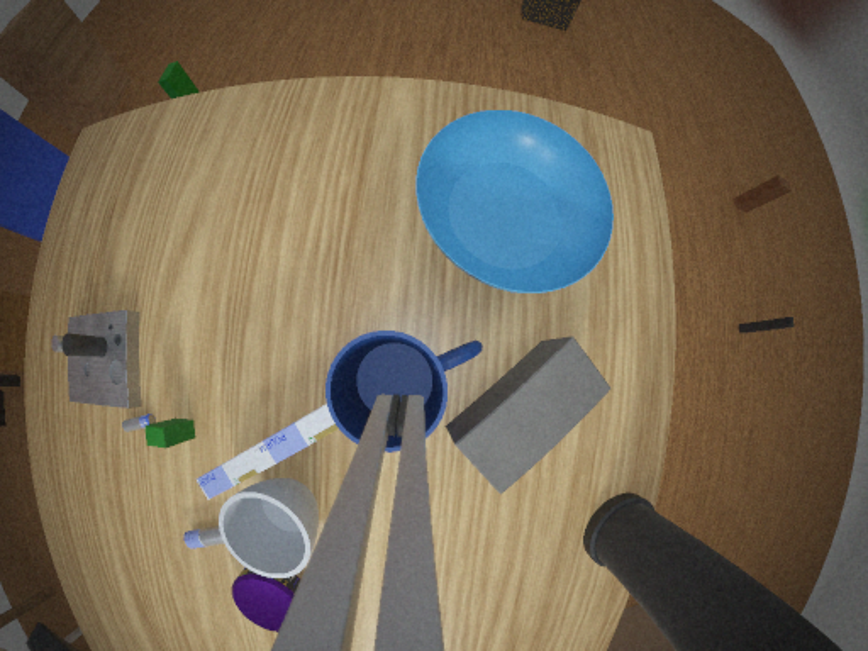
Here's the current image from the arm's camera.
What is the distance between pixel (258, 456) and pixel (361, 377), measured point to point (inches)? 4.6 in
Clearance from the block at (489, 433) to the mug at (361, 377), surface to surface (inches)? 1.0 in
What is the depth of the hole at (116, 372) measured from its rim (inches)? 0.2 in
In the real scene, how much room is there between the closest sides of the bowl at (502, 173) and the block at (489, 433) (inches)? 1.5 in
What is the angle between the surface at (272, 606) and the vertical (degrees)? 90 deg
